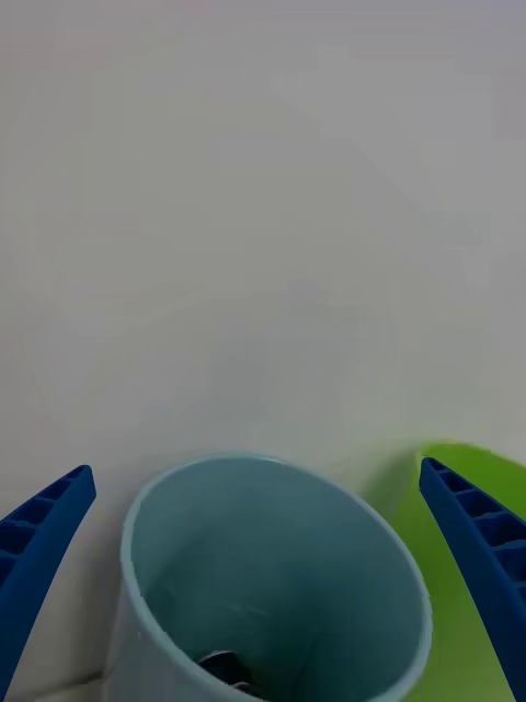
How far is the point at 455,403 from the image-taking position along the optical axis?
0.401 metres

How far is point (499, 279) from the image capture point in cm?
35.3

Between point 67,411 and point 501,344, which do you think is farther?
point 501,344

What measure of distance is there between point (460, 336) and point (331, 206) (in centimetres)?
17.8

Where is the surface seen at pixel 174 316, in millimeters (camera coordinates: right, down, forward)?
(-50, -21, 247)

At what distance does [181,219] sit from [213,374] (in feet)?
0.319

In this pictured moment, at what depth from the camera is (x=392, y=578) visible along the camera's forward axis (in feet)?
0.811

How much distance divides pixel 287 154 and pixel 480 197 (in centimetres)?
16.1

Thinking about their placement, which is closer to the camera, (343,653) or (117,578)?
(343,653)

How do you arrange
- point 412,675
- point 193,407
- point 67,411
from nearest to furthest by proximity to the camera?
point 412,675 < point 67,411 < point 193,407

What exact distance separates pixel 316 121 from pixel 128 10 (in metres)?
0.103

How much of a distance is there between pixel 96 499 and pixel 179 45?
0.258 m

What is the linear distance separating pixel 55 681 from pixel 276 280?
35.1 centimetres

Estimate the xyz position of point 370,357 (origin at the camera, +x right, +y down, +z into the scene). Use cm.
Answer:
(8.3, 0.3, 32.8)

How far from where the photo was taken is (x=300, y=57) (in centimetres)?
21.8

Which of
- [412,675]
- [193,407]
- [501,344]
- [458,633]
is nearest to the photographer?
[412,675]

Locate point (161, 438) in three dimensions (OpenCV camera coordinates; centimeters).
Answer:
(-6.4, 5.5, 27.8)

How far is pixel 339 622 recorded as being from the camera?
0.281 meters

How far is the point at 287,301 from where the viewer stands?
0.902ft

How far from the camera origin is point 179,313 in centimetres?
24.7

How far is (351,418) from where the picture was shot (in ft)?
1.142

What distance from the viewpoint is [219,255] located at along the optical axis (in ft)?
0.796
